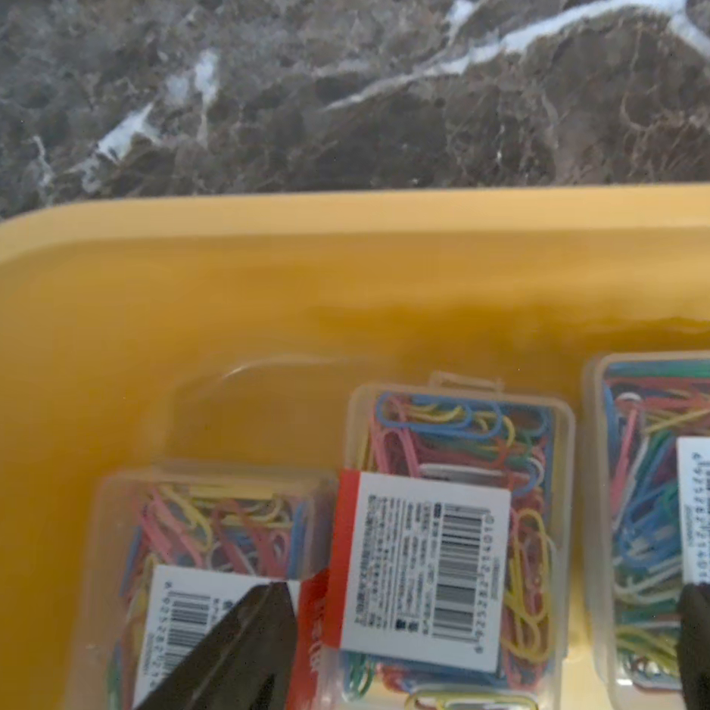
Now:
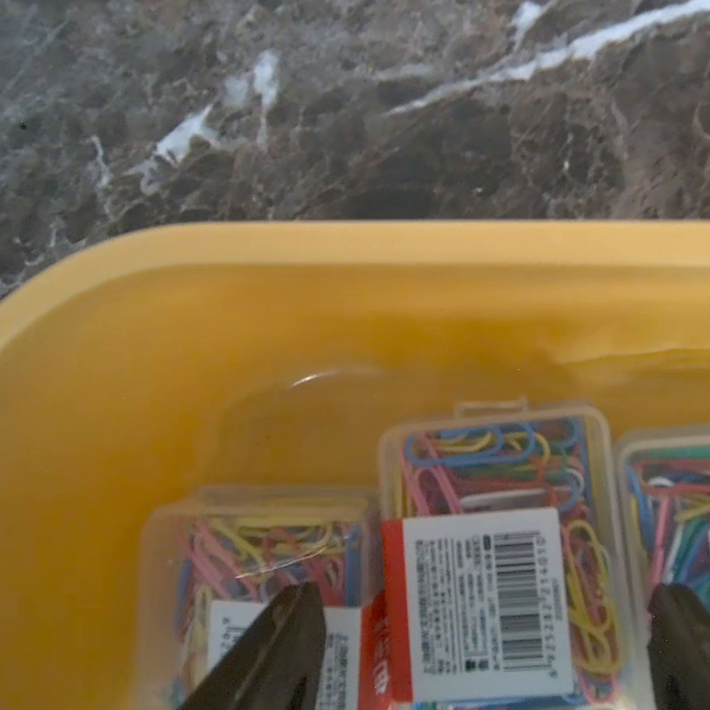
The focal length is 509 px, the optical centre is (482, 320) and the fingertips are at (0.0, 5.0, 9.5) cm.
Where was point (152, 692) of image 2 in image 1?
[90, 653]
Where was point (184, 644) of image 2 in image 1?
[127, 611]
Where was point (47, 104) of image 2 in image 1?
out of view
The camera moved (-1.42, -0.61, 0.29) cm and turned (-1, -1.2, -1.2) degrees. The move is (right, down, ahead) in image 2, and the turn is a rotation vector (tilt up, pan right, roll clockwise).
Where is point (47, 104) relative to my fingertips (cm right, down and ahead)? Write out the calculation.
In image 1: out of view, so can't triangulate
Depth ≈ 15.3 cm
Right of the camera ≈ -13.1 cm
Down from the camera ≈ -6.1 cm
From the fingertips = (right, down, depth) − fingertips = (-13.1, -6.1, 15.3) − (0.0, 5.0, 9.5) = (-13.1, -11.1, 5.8) cm
If I closed now, would that point be between the fingertips? no
